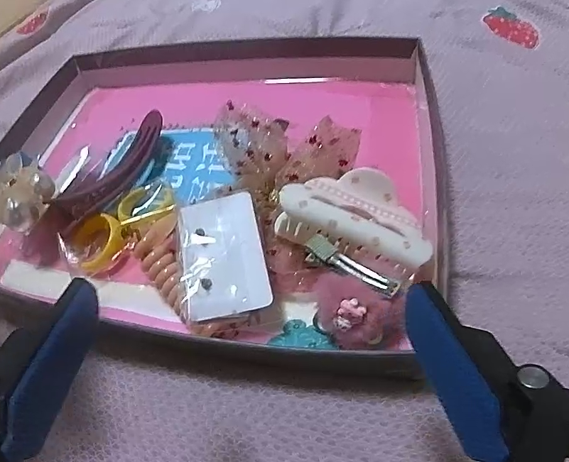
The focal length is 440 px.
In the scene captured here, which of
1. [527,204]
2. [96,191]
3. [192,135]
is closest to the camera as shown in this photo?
[527,204]

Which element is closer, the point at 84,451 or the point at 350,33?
the point at 84,451

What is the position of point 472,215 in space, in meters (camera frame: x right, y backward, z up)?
(0.106, -0.232, 0.006)

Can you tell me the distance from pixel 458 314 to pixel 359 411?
0.067 meters

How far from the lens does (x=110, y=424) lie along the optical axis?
191 millimetres

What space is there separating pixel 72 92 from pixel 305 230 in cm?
27.3

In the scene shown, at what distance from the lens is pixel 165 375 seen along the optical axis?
204 millimetres

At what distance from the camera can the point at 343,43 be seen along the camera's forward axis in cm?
29.7

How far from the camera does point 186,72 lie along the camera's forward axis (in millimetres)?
336

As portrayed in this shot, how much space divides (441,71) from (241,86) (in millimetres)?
158

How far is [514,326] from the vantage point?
0.626 feet

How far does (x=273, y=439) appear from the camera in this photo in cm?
18.1

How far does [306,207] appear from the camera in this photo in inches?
7.78

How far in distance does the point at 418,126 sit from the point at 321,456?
8.37 inches

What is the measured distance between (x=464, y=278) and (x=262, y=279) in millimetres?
103

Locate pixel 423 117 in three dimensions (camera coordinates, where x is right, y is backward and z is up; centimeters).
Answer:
(9.1, -26.8, 7.2)

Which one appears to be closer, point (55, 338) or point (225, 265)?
point (55, 338)

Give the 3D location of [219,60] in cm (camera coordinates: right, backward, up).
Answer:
(-5.1, -32.5, 13.5)

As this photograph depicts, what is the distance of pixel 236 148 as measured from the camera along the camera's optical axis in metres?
0.242

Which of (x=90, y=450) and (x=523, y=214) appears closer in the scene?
(x=90, y=450)

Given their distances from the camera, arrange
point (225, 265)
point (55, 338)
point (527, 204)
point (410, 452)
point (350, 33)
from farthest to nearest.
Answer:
point (350, 33)
point (527, 204)
point (225, 265)
point (410, 452)
point (55, 338)

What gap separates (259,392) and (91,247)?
0.130m

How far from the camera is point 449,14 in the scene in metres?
0.350
